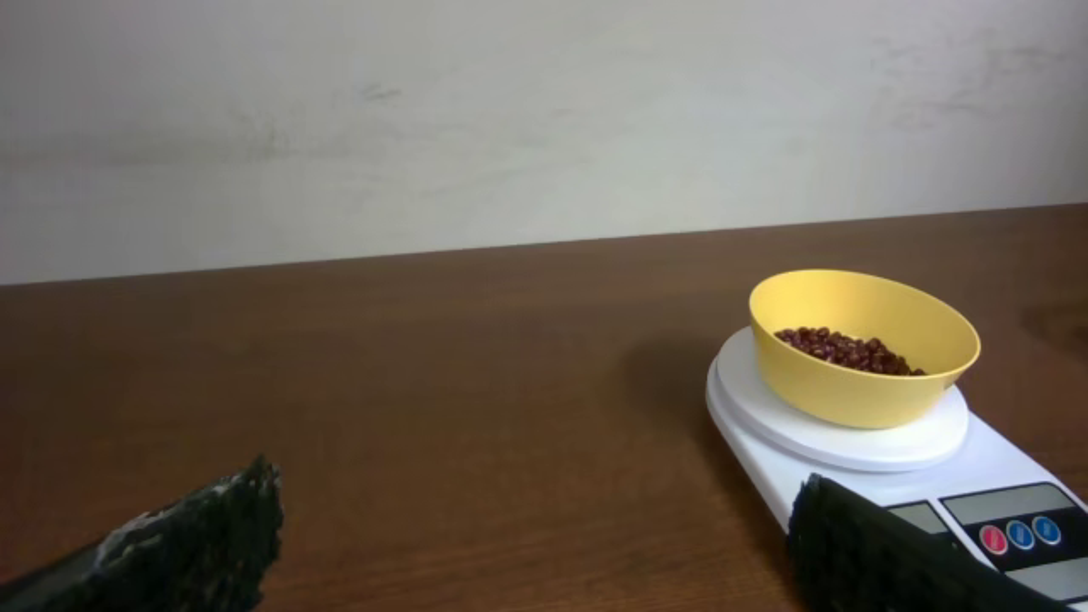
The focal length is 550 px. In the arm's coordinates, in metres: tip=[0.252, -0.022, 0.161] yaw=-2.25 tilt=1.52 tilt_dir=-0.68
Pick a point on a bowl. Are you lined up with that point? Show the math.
Bowl: pixel (859, 390)
Going straight down, the gripper lands: below the image
Error right in the image ≈ 0.158 m
Error up in the image ≈ 0.157 m
Image right, in the arm's axes = (cos(yaw), sin(yaw)) = (cos(-2.25), sin(-2.25)) = (-0.628, -0.778)
Image up, in the arm's axes = (-sin(yaw), cos(yaw)) = (0.778, -0.628)
Move = error right × image right + error up × image up = 0.158 × (-0.628, -0.778) + 0.157 × (0.778, -0.628) = (0.023, -0.222) m
Goal = tip + move = (0.252, -0.022) + (0.023, -0.222) = (0.275, -0.244) m
Length of the move = √(0.023² + (-0.222)²) = 0.223 m
Lined up (within 0.02 m)? 0.223 ≥ 0.02, so no
